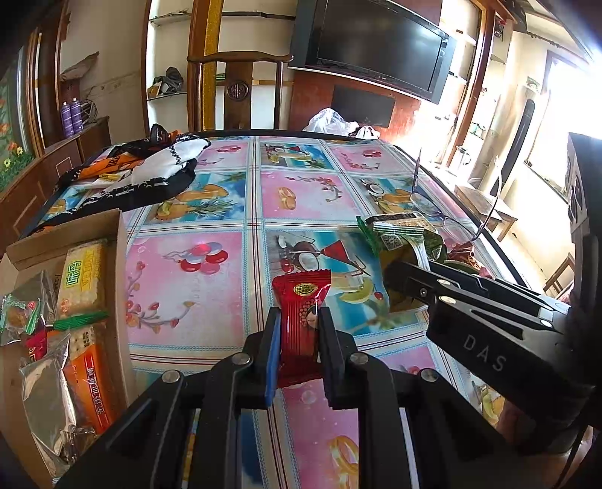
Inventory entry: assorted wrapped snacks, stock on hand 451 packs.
[request] How far back from the lens is pixel <200, 110> (centimeters)? A rough figure will do. Say it as you would aloud.
[reply] seventy-nine centimetres
[request] Ranking pixel <453, 275> and pixel <111, 227> by distance from the camera, which comes out farther?
[reply] pixel <111, 227>
[request] Roughly how far is the table at <309, 196> from the red candy at <301, 320> in the actual scene (centimeters)? A rough figure will do. Say it as you would aloud.
[reply] twenty-two centimetres
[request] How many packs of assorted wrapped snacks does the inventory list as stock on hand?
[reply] 451 packs
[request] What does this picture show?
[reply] A gripper is reaching over a table with a colorful fruit-patterned cover, with a red packaged snack between its jaws and a cardboard box of wrapped snacks to the left.
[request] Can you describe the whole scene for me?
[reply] A table with a bright, fruit-printed cover fills much of the view, with packaged snacks on it and a cardboard box at the left. A black gripper reaches in from the near side. Behind the table are a wooden chair, a television on the wall, shelves and a bright window on the right.
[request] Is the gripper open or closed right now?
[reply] Mostly closed, with a small gap
[request] Tell me how far it is between the box at <120, 286> and pixel <111, 227>. In centimeters, please. A rough figure will do. Say it as you would aloud.
[reply] eight centimetres
